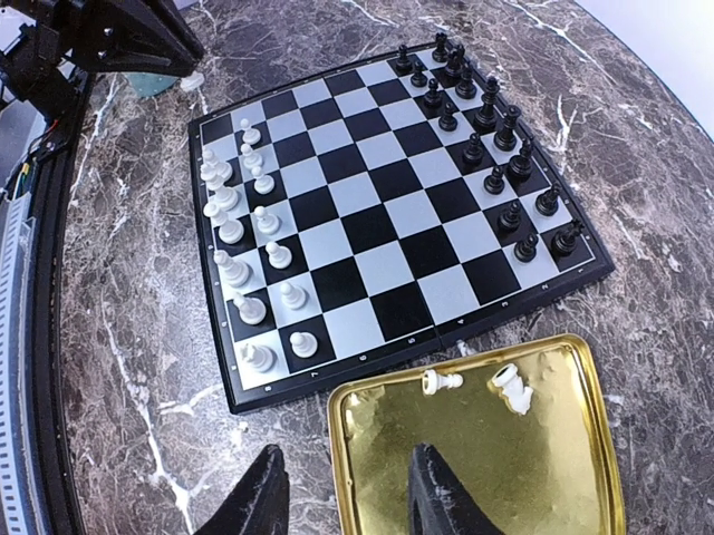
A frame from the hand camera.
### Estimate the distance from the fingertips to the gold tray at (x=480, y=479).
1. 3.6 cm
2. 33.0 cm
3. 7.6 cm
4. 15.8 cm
4

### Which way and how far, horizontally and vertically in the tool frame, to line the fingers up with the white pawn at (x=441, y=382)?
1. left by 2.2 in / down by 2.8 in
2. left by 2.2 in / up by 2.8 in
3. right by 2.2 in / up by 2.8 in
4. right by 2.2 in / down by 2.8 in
4

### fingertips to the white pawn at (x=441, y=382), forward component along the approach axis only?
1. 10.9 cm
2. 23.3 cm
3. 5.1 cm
1

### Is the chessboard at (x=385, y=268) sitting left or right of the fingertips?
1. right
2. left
1

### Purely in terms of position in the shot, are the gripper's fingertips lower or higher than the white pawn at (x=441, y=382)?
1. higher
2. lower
2

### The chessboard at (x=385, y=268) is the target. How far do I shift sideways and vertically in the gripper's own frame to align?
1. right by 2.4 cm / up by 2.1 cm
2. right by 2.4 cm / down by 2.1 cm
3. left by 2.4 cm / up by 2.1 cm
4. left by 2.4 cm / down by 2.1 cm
2

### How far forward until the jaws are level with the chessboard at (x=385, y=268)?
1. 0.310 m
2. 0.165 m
2

